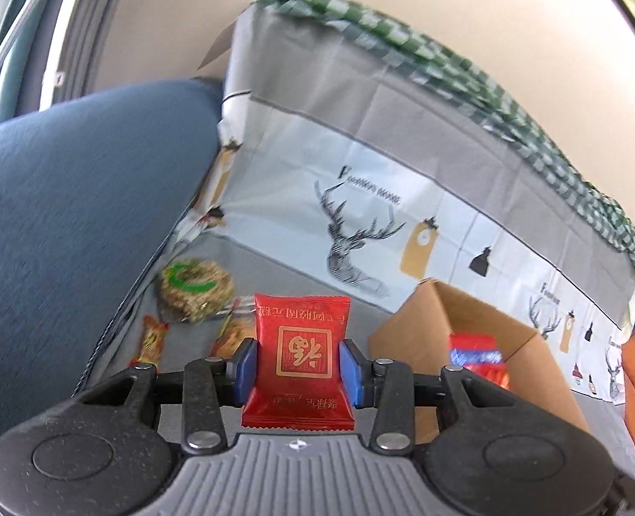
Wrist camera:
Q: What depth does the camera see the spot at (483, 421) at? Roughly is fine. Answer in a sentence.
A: It's roughly 6 cm from the lens.
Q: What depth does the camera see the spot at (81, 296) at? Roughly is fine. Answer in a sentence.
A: It's roughly 16 cm from the lens.
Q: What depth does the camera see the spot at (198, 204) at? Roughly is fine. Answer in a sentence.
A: It's roughly 46 cm from the lens.
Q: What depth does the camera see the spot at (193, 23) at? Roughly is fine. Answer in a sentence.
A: It's roughly 59 cm from the lens.
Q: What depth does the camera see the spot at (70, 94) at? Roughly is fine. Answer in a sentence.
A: It's roughly 56 cm from the lens.
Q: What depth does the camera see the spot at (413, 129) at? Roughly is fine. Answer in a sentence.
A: It's roughly 58 cm from the lens.
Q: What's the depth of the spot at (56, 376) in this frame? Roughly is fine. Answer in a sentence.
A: I'd say 14 cm.
